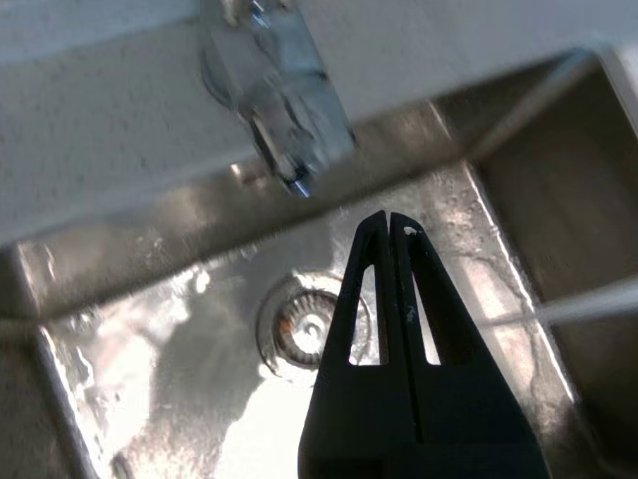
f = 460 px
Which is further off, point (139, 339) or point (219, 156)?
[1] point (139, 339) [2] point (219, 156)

1

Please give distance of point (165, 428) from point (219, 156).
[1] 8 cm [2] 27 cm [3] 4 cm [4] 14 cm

2

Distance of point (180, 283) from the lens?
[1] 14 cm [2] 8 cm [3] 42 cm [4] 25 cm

3

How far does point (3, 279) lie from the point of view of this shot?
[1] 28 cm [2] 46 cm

1

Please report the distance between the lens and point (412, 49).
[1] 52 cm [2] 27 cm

2

